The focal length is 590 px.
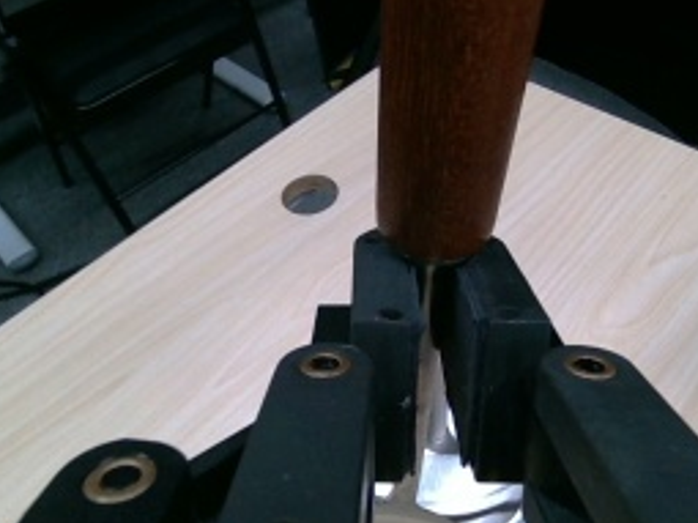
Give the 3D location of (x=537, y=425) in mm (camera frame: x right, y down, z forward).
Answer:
(26, 22, 78)

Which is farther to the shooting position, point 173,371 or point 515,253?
point 515,253

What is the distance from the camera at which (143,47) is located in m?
1.112

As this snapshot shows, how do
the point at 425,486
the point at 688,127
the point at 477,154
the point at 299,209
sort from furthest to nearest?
the point at 688,127 → the point at 299,209 → the point at 425,486 → the point at 477,154

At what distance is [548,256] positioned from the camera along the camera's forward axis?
1.449 feet

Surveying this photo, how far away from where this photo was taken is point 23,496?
0.371 metres

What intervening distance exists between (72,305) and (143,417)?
0.413 ft

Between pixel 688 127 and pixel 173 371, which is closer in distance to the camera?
pixel 173 371

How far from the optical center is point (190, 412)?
1.295 feet

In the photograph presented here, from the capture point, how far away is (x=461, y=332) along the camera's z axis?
0.289 feet

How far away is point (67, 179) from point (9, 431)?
4.291ft

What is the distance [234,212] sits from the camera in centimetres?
51.5

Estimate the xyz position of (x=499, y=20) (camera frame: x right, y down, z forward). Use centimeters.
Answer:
(1.8, -2.8, 6.8)

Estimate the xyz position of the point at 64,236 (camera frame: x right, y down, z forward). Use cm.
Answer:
(-67.8, -5.8, 145.7)

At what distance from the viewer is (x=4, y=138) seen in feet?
5.737

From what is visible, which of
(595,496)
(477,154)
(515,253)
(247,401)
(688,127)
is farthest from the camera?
(688,127)

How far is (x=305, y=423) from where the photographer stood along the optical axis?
0.210 ft

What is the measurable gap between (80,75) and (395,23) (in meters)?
1.142

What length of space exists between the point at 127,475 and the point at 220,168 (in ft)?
5.022

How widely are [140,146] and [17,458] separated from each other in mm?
1364

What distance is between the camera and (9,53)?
1067mm

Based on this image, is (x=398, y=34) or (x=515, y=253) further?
(x=515, y=253)

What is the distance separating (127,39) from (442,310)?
1197 millimetres
